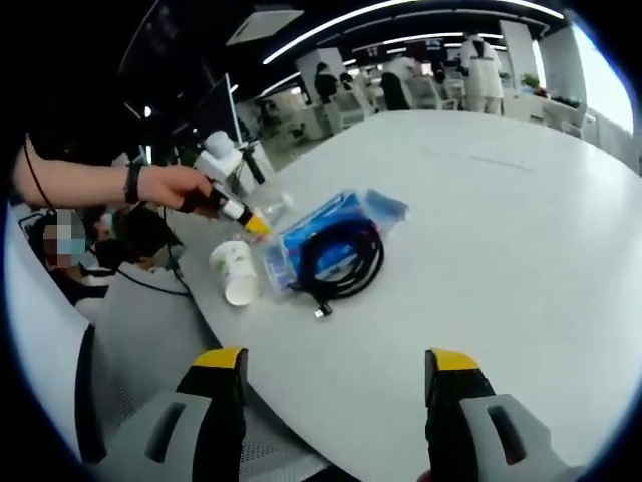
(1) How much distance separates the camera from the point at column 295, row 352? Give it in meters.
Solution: about 0.207 m
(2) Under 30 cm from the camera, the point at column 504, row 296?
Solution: yes
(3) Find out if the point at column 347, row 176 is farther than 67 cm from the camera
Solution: no
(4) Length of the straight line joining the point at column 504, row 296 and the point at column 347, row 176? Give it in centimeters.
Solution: about 40.2 cm
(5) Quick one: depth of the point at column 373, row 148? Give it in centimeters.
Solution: about 56.7 cm
